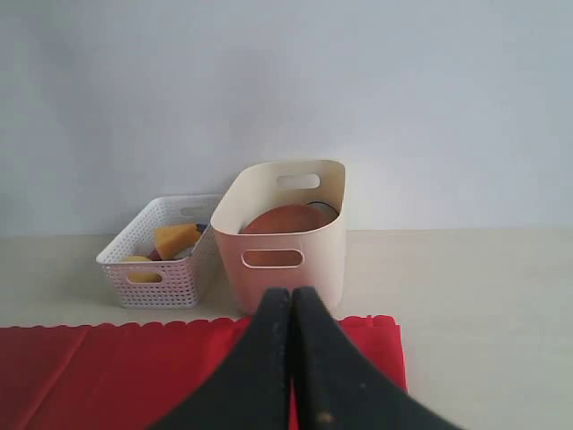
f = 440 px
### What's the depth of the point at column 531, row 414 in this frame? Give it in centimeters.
about 45 cm

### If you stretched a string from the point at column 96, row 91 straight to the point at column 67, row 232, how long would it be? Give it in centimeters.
about 34 cm

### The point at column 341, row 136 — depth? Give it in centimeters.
about 72 cm

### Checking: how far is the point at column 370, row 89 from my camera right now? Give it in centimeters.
about 67 cm

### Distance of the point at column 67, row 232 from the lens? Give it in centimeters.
about 94 cm

